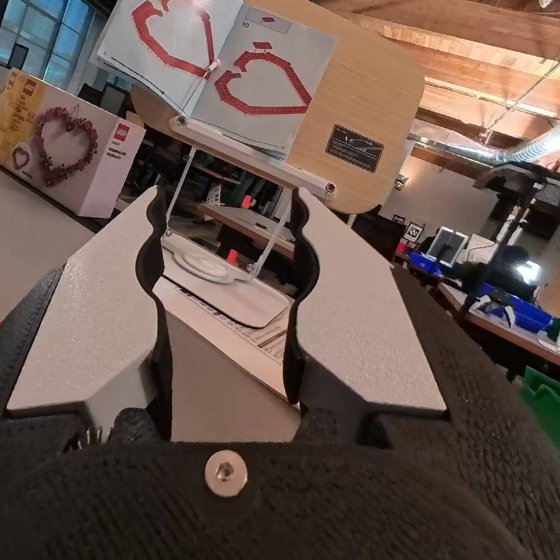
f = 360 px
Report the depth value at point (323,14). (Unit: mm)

428 millimetres

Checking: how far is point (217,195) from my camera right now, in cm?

430.5 centimetres

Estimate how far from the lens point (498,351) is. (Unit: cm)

160.4 centimetres

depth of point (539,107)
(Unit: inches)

190.1 inches

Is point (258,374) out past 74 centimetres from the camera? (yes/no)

no

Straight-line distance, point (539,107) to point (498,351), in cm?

474.1 centimetres

